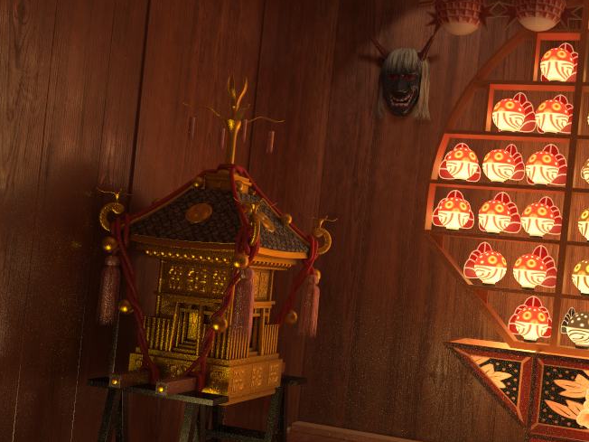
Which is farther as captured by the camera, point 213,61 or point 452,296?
point 452,296

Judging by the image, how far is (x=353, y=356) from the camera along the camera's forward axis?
4198 mm

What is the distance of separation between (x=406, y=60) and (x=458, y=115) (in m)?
0.73

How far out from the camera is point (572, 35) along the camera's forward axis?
329cm

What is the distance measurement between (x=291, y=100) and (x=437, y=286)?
3.88ft

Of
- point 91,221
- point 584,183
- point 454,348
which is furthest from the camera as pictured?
point 584,183

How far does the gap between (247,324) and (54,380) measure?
2.13 ft

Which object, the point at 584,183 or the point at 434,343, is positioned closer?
the point at 584,183

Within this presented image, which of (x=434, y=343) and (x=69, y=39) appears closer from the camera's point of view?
(x=69, y=39)

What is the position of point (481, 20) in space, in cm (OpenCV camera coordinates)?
(75, -81, 321)

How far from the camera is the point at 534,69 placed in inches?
131

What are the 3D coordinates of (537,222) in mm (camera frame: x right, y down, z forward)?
(1006, 4, 3236)

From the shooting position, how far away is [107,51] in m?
2.75

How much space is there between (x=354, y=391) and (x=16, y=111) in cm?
240

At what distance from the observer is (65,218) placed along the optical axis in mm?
2615

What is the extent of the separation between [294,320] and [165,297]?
51 cm

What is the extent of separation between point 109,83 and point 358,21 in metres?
1.96

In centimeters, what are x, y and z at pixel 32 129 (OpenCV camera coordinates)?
(-76, -26, 247)

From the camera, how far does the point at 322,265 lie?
4323 millimetres

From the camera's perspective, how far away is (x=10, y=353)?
244cm

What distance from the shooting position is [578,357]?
130 inches

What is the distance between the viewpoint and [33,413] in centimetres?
254

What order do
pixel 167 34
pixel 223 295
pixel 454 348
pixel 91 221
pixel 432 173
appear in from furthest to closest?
pixel 432 173
pixel 454 348
pixel 167 34
pixel 91 221
pixel 223 295
